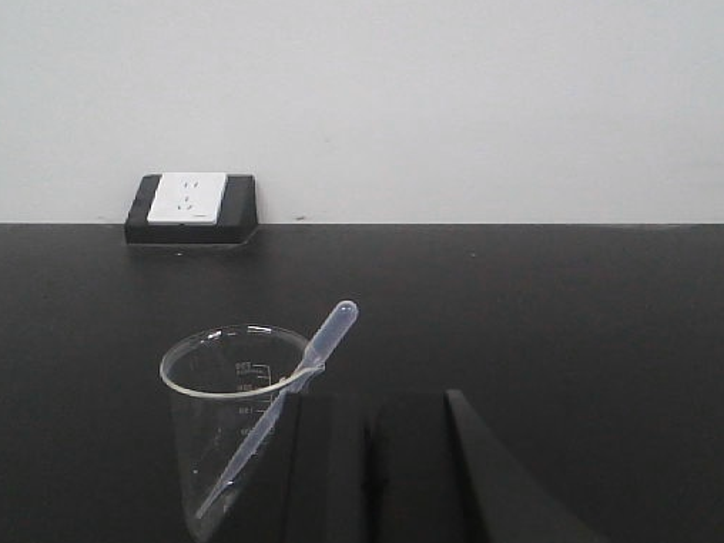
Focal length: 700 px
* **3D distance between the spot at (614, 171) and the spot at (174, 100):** 55 centimetres.
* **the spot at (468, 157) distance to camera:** 87 centimetres.
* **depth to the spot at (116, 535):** 36 centimetres.
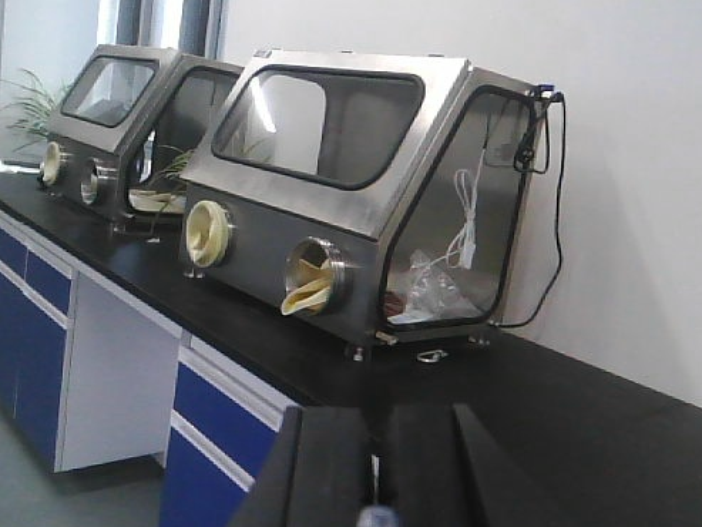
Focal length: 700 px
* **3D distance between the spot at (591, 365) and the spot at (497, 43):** 80 centimetres.
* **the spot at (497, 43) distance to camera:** 171 centimetres.
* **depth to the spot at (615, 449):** 105 centimetres.
